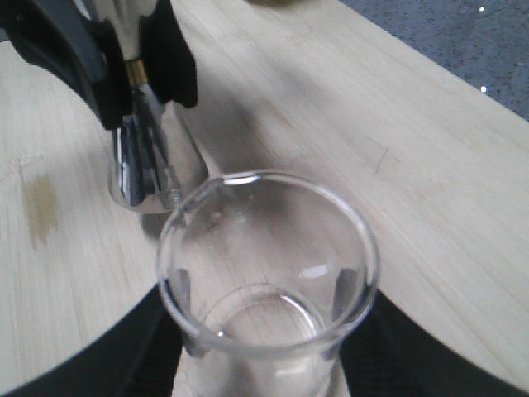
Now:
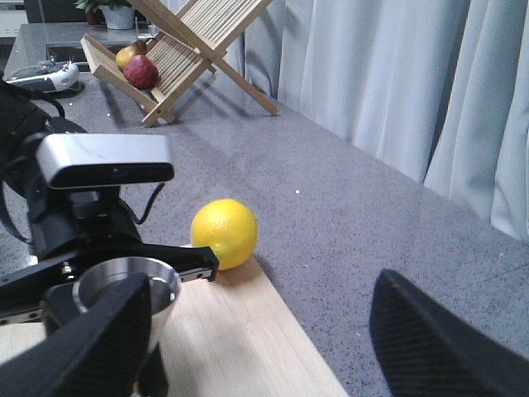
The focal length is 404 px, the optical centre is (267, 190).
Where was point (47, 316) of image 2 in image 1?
out of view
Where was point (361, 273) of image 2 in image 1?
out of view
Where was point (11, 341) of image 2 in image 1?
[30, 80]
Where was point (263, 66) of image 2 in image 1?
out of view
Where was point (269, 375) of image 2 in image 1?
[349, 72]
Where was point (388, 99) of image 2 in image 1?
out of view
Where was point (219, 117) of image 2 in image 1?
out of view
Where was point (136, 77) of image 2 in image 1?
out of view
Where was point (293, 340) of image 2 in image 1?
[374, 39]
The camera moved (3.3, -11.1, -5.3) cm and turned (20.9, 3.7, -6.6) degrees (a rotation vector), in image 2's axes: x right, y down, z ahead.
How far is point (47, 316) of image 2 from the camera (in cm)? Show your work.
In image 1: out of view, so can't triangulate
Depth by eye ≈ 22.6 cm
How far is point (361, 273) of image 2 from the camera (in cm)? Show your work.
In image 1: out of view, so can't triangulate
Depth by eye ≈ 43.4 cm
